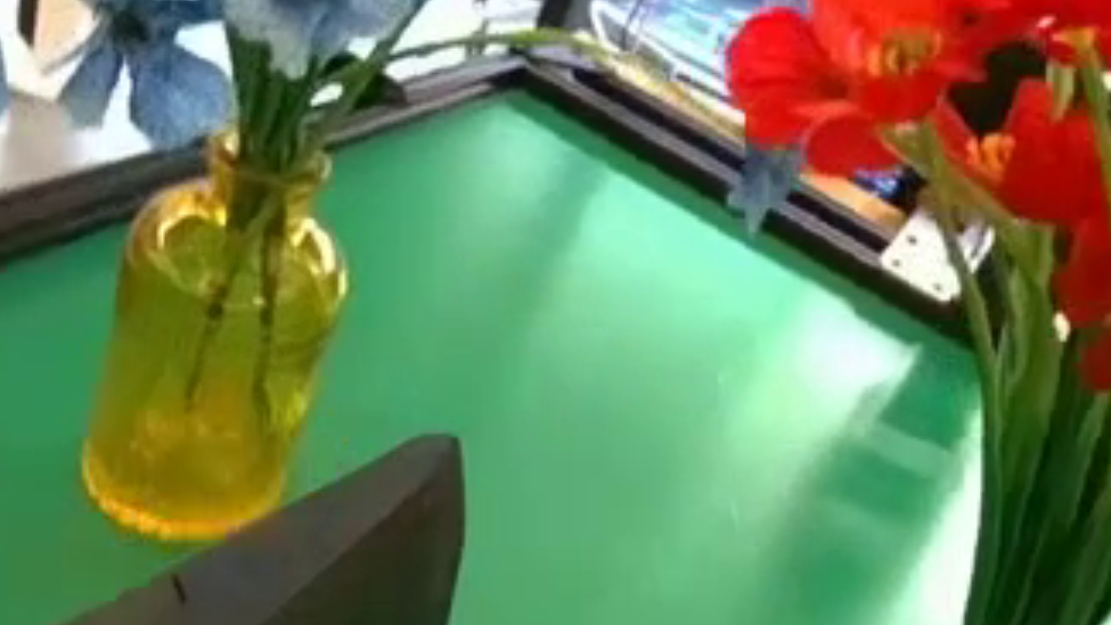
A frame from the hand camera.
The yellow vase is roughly 0.061 m across.
